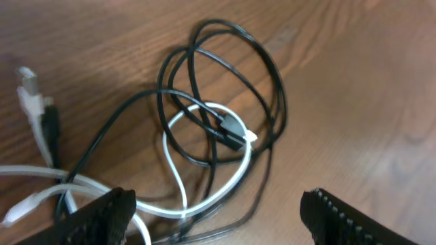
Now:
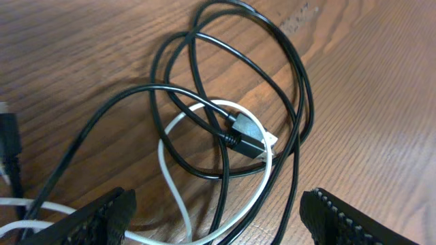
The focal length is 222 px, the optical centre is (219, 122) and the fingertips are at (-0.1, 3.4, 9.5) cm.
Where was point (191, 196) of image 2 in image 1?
[187, 177]
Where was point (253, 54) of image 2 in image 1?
[241, 67]
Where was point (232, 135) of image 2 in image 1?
[220, 132]
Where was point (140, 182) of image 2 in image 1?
[147, 165]
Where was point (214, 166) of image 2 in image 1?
[206, 155]
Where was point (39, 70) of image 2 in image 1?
[70, 72]
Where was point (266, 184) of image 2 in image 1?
[245, 170]
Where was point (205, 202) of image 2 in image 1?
[197, 182]
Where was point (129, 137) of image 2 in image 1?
[140, 129]
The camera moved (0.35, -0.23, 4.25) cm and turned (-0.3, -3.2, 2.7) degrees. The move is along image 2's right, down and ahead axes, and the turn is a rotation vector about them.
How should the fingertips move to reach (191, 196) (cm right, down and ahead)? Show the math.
Match in image 1: (187, 177)
Lens distortion: small
Corrected for the turn = (187, 177) rotated by (0.3, 3.2, -2.7) degrees = (202, 177)
Shift in y = 177 − 196 = -19 px
Pixels from centre = 177 − 122 = 55 px
Depth = (focal length × move down − pixels from centre × move ahead) ÷ shift = (222 × (-0.23) − 55 × 4.25) ÷ (-19) = (-51.06 − 233.75) ÷ (-19) = -284.81 ÷ (-19) = 15.0 cm
Right of the camera = (x − centre x) × depth ÷ focal length = (191 − 219) × 15.0 ÷ 222 = -1.9 cm
Down from the camera = (y − centre y) × depth ÷ focal length = (196 − 122) × 15.0 ÷ 222 = 5.0 cm
From the fingertips = (right, down, depth) − fingertips = (-1.9, 5.0, 15.0) − (-0.1, 3.4, 9.5) = (-1.8, 1.6, 5.5) cm
Between the fingers? no
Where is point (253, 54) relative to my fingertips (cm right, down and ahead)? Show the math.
Match in image 1: (241, 67)
Lens distortion: small
Corrected for the turn = (241, 67) rotated by (0.3, 3.2, -2.7) degrees = (251, 64)
Shift in y = 64 − 54 = 10 px
Pixels from centre = 64 − 122 = -58 px
Depth = (focal length × move down − pixels from centre × move ahead) ÷ shift = (222 × (-0.23) − (-58) × 4.25) ÷ 10 = (-51.06 − (-246.5)) ÷ 10 = 195.44 ÷ 10 = 19.5 cm
Right of the camera = (x − centre x) × depth ÷ focal length = (253 − 219) × 19.5 ÷ 222 = 3.0 cm
Down from the camera = (y − centre y) × depth ÷ focal length = (54 − 122) × 19.5 ÷ 222 = -6.0 cm
From the fingertips = (right, down, depth) − fingertips = (3.0, -6.0, 19.5) − (-0.1, 3.4, 9.5) = (3.1, -9.4, 10.0) cm
Between the fingers? no
